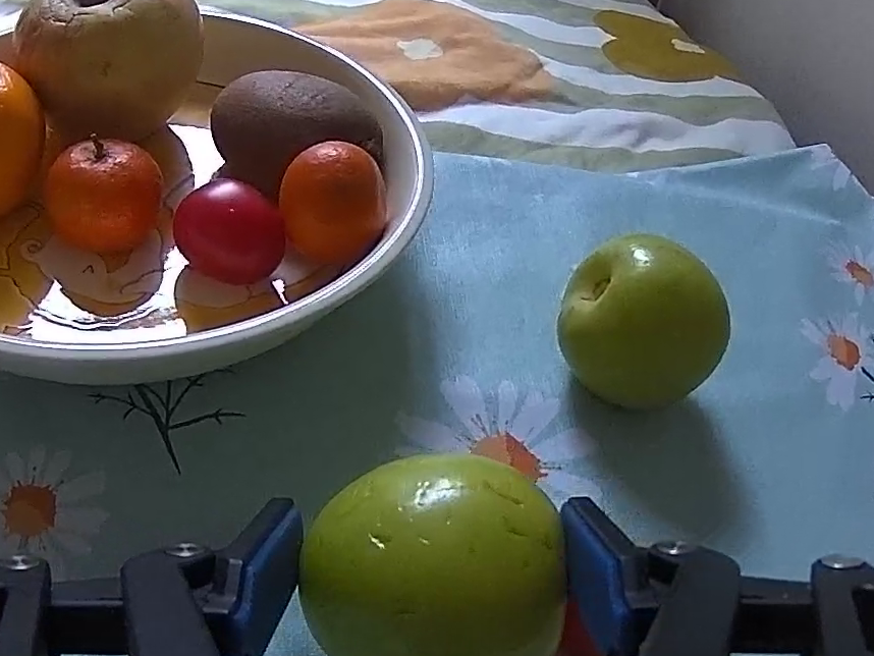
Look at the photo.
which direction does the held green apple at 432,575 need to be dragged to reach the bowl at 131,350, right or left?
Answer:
left
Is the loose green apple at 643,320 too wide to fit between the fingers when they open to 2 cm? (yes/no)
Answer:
yes
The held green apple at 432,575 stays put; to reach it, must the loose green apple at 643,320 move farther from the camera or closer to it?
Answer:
closer
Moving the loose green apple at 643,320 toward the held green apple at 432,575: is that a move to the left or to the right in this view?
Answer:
left
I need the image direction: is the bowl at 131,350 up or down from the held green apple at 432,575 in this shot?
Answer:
up
